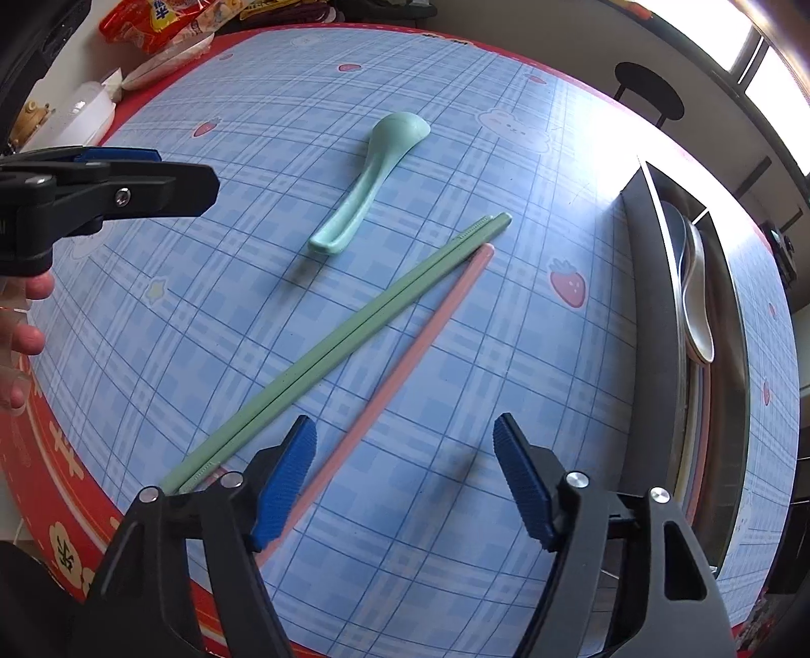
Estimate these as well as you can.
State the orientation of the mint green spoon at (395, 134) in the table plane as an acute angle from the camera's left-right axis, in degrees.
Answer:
Approximately 66 degrees.
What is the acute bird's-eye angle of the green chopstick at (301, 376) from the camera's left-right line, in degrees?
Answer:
Approximately 42 degrees.
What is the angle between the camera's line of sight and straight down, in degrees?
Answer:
Approximately 21 degrees.
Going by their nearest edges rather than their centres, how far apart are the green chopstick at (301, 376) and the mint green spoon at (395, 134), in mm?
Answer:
Approximately 25mm.
